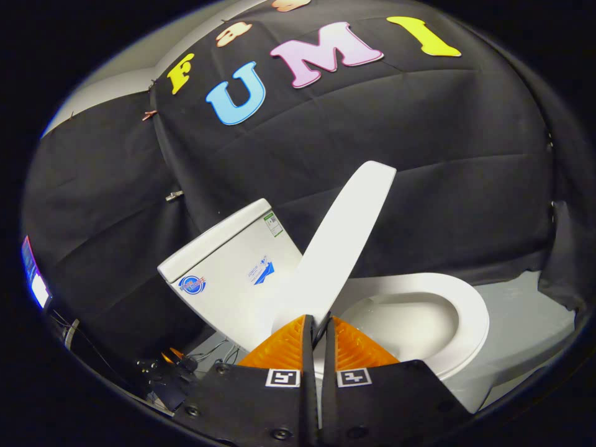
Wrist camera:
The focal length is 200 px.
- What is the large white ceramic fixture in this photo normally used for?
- It is a toilet, used for disposing of human waste by flushing it away.
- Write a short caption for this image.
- A gripper with orange fingers faces a white toilet against a black fabric backdrop.
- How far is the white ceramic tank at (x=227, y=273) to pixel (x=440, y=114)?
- 0.763 metres
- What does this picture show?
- A fisheye view shows a gripper with orange fingers in front of a white toilet, with dark fabric and colorful letters behind it.
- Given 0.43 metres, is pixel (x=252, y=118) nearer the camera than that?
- no
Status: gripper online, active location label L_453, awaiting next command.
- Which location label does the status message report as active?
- L_453
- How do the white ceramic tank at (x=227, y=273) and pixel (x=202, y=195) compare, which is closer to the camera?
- the white ceramic tank at (x=227, y=273)
